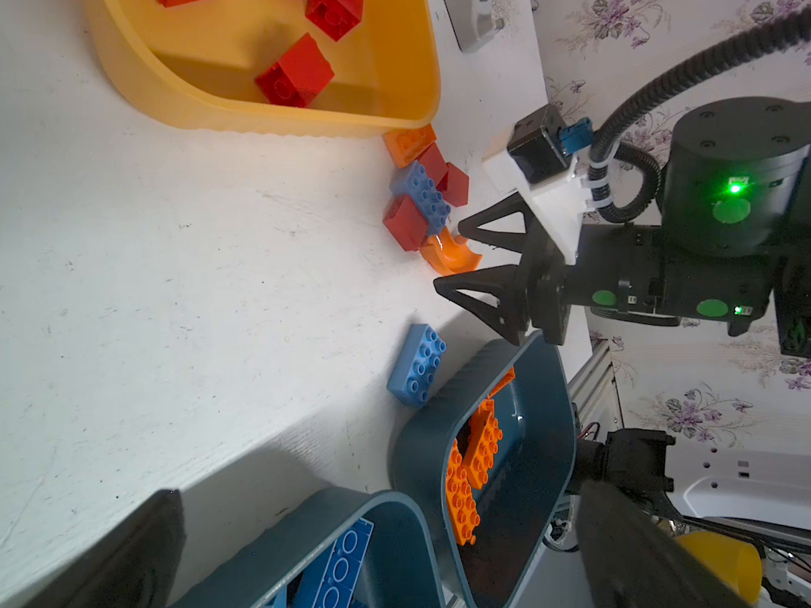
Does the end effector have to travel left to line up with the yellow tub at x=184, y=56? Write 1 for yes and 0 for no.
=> 1
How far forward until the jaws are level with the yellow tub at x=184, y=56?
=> Moving straight along its axis, the tool tip reaches the level of the yellow tub at x=184, y=56 after 22.2 centimeters.
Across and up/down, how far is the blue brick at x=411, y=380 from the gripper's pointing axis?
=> Aligning the claw with the blue brick at x=411, y=380 in the gripper's own frame takes 2.5 centimeters right and 14.3 centimeters down.
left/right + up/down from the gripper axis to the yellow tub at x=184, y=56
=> The sideways and vertical offset from the gripper's axis to the yellow tub at x=184, y=56 is 12.1 centimeters left and 8.8 centimeters up.
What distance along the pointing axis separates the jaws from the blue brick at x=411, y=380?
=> Projected onto the approach axis, the distance from the fingertips to the blue brick at x=411, y=380 comes to 21.4 centimeters.
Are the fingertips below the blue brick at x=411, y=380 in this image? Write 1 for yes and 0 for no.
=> 1.
